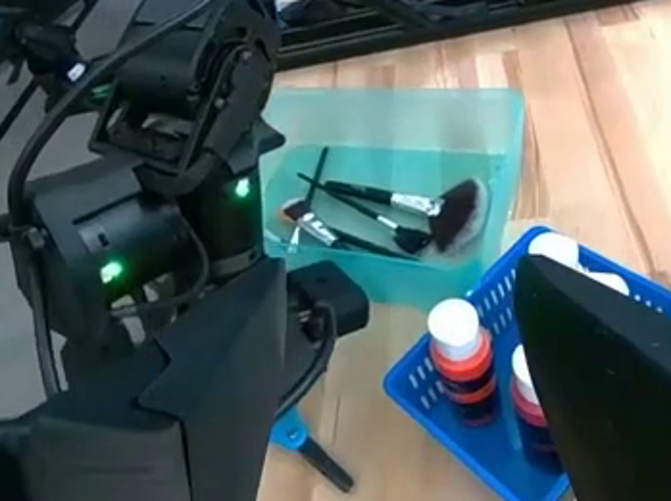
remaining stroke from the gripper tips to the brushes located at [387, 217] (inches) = 15.6
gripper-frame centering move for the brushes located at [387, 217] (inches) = right 0.7, down 6.3
